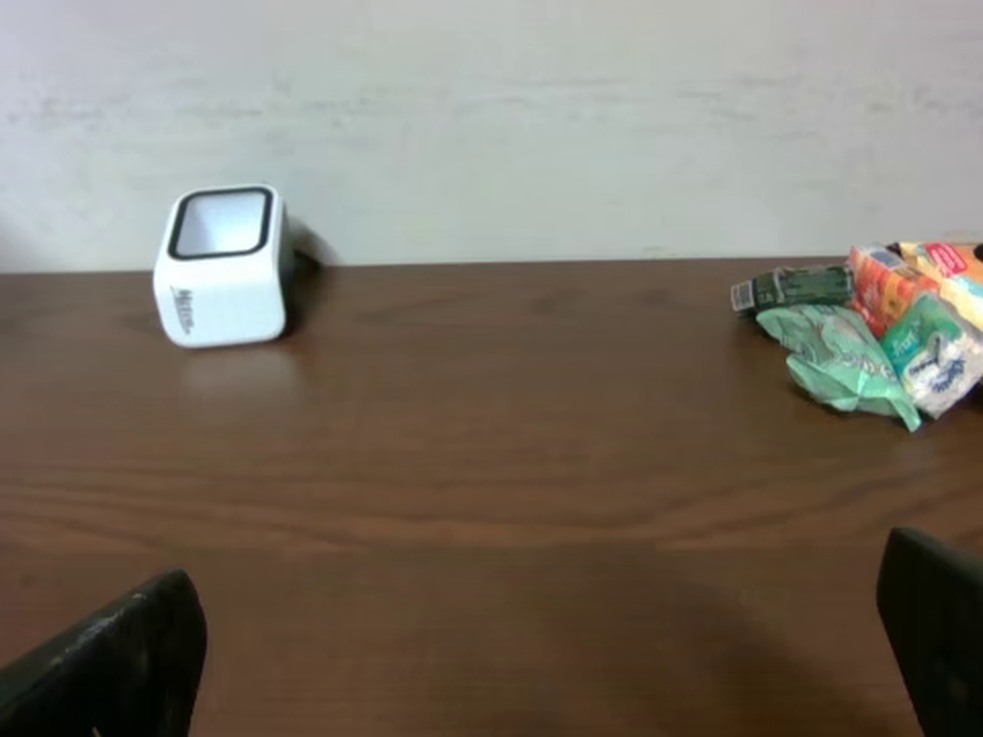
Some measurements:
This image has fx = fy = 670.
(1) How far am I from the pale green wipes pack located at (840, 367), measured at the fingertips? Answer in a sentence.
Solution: The distance from the fingertips to the pale green wipes pack located at (840, 367) is 0.355 meters.
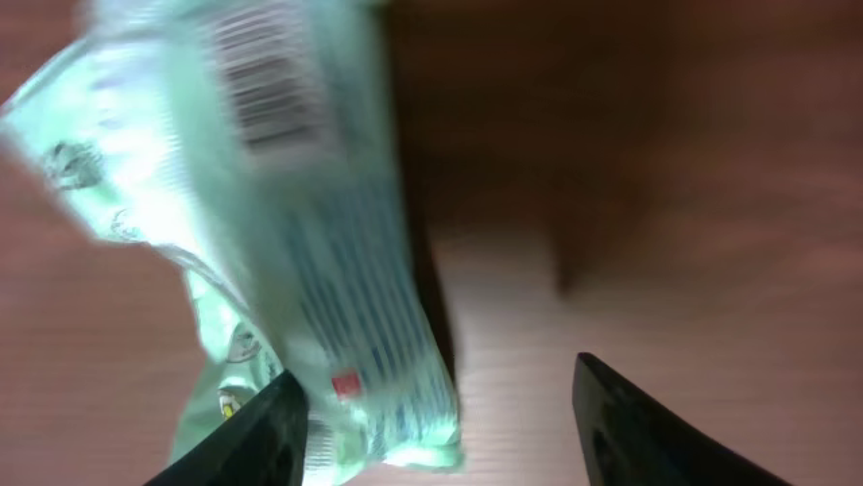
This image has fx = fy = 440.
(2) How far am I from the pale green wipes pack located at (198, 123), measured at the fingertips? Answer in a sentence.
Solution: The distance from the fingertips to the pale green wipes pack located at (198, 123) is 0.075 meters.
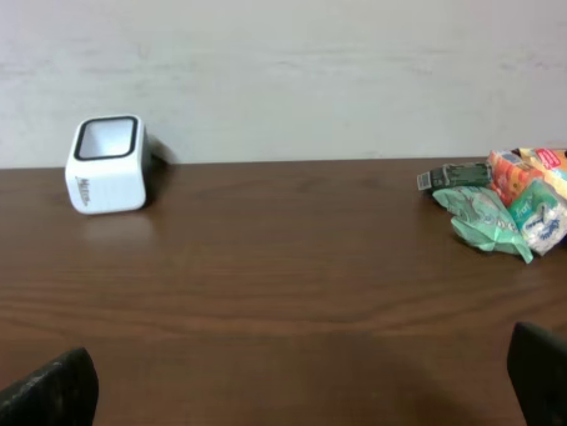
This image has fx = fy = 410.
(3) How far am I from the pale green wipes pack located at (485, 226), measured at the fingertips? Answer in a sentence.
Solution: The distance from the fingertips to the pale green wipes pack located at (485, 226) is 0.355 meters.
